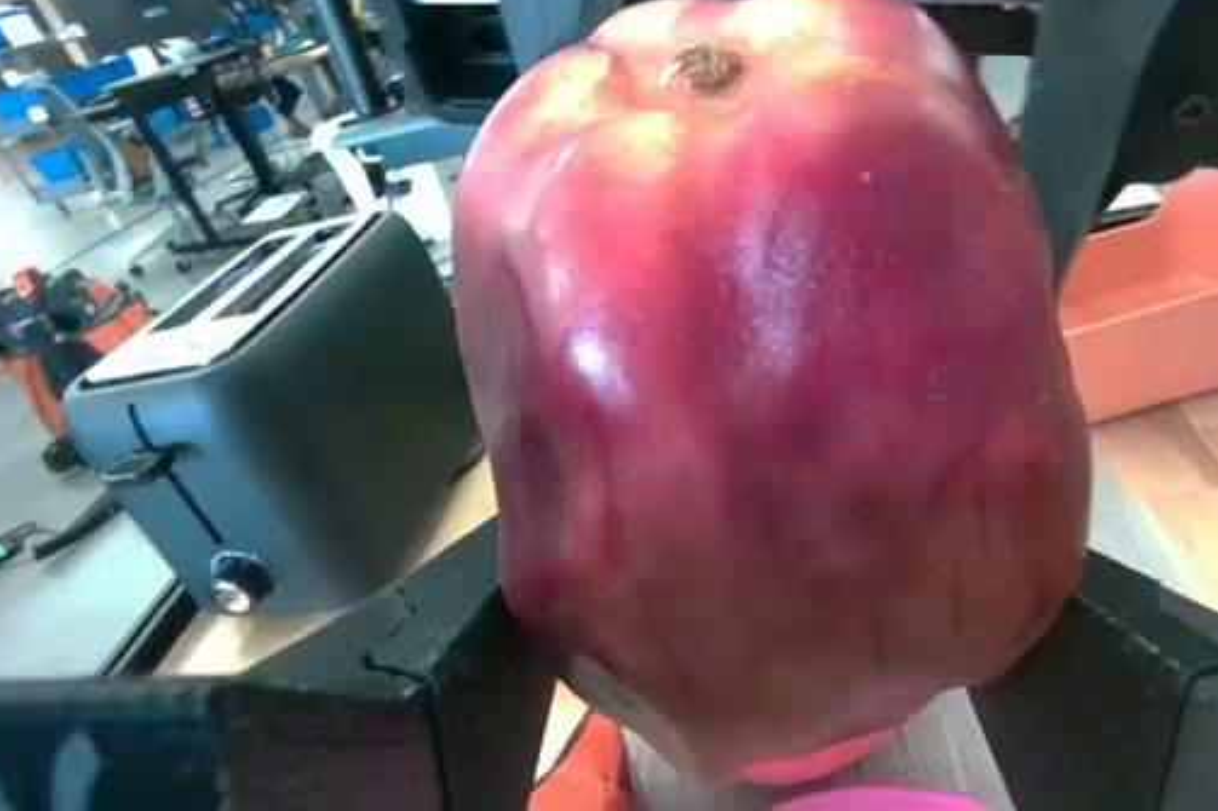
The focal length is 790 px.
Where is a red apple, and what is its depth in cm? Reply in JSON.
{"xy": [776, 376], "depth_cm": 6.0}
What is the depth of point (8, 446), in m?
2.809
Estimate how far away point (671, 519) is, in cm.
6.4
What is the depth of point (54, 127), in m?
3.875
